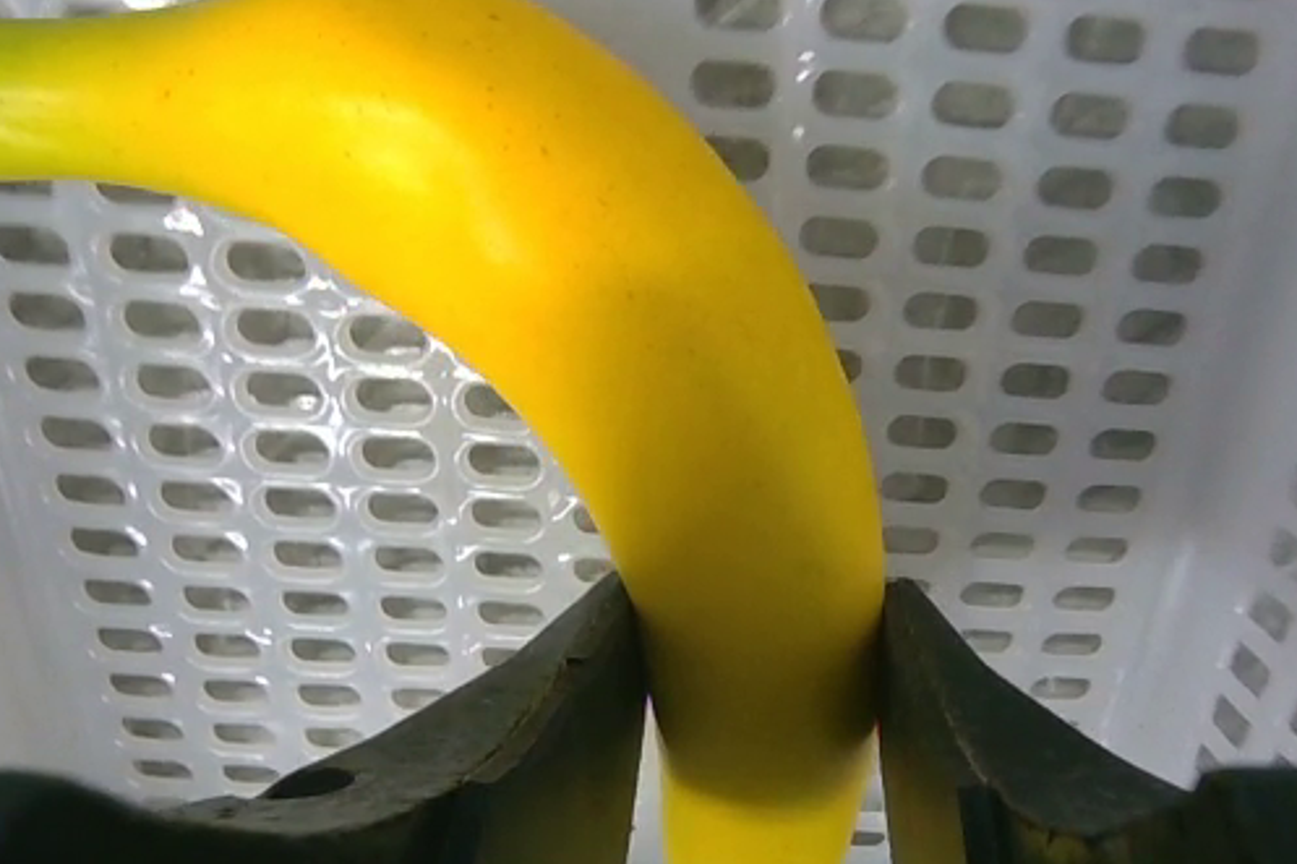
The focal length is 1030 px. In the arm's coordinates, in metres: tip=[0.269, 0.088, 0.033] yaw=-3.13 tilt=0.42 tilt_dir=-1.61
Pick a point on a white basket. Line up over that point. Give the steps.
White basket: pixel (1180, 170)
Where the gripper would land: (761, 599)
Offset right in the picture ~ 0.060 m
Offset up in the picture ~ 0.057 m
Picture right, in the arm's axes = (cos(yaw), sin(yaw)) = (cos(-3.13), sin(-3.13)) = (-1.000, -0.012)
Picture up, in the arm's axes = (-sin(yaw), cos(yaw)) = (0.012, -1.000)
Move = offset right * picture right + offset up * picture up = 0.060 * (-1.000, -0.012) + 0.057 * (0.012, -1.000) = (-0.059, -0.058) m
Goal = tip + move = (0.269, 0.088) + (-0.059, -0.058) = (0.210, 0.030) m
Distance to move = sqrt((-0.059)**2 + (-0.058)**2) = 0.083 m
Lined up before moving (within 0.02 m)? 0.083 >= 0.02, so no
